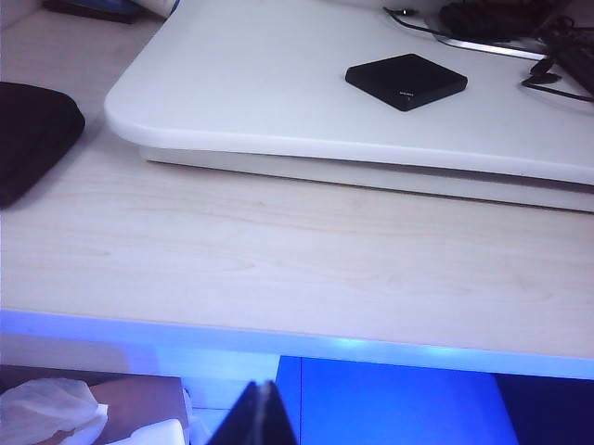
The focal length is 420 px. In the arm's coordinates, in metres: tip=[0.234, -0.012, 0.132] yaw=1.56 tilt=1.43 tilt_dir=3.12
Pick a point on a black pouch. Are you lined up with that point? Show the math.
Black pouch: pixel (42, 120)
Going straight down, the gripper lands: below the picture
Error right in the picture ≈ -0.198 m
Error up in the picture ≈ 0.269 m
Picture right, in the arm's axes = (cos(yaw), sin(yaw)) = (cos(1.56), sin(1.56)) = (0.011, 1.000)
Picture up, in the arm's axes = (-sin(yaw), cos(yaw)) = (-1.000, 0.011)
Move = error right × picture right + error up × picture up = -0.198 × (0.011, 1.000) + 0.269 × (-1.000, 0.011) = (-0.271, -0.195) m
Goal = tip + move = (0.234, -0.012) + (-0.271, -0.195) = (-0.037, -0.207) m
Distance to move = √((-0.271)² + (-0.195)²) = 0.334 m
Lined up (within 0.02 m)? 0.334 ≥ 0.02, so no
